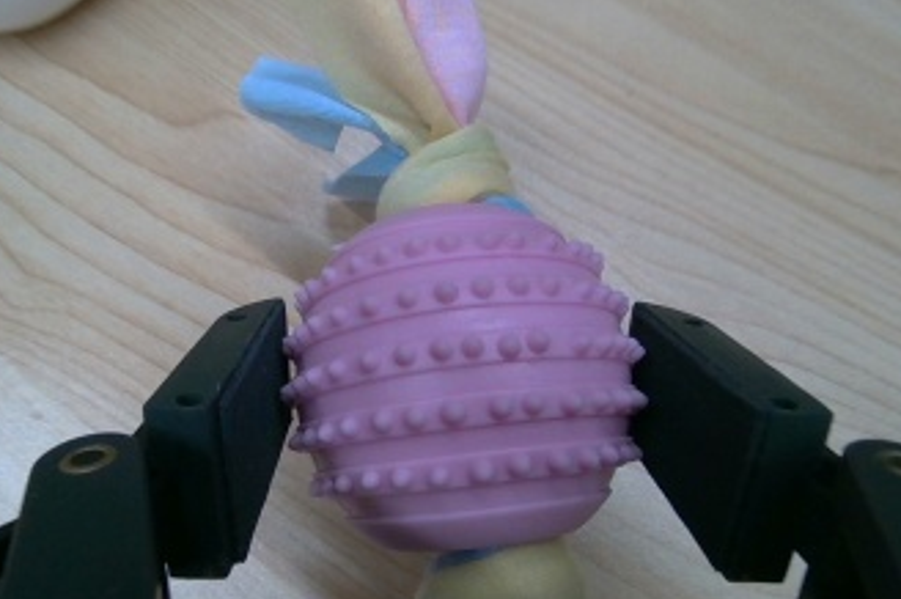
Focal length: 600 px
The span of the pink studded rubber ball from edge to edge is 1.9 inches.
